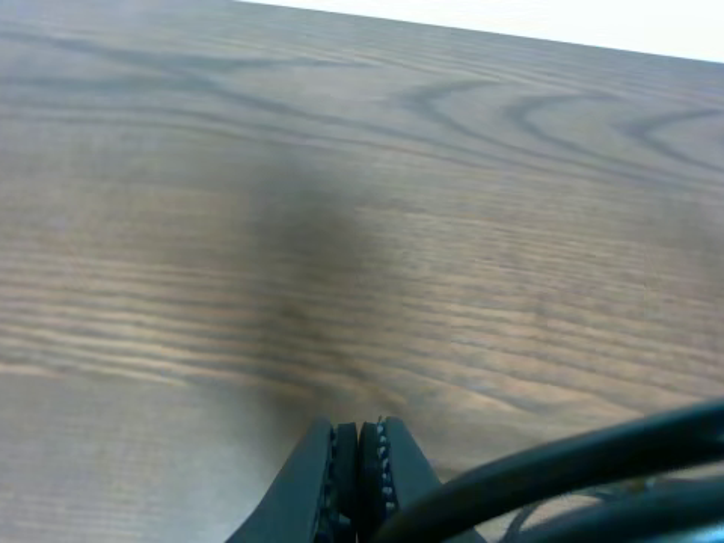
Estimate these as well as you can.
Operator: From the camera's point of view, is the point at (693,35) or the point at (340,293) farther away?
Robot: The point at (693,35) is farther.
Operator: Is it more than 20 cm from the camera to the point at (225,243)?
Robot: yes
Operator: What's the as-the-crow-flies distance from the point at (225,243) to the point at (287,184)? Round it.
Robot: 7 cm
Operator: Would you say the point at (287,184) lies more than 71 cm from where the camera is?
Robot: no
Operator: Looking at this photo, what's the depth of the point at (85,228)? Round it.
Robot: The depth is 34 cm.
Operator: Along the viewing direction, how far away is the point at (614,389)? Round it.
Robot: 33 cm from the camera.
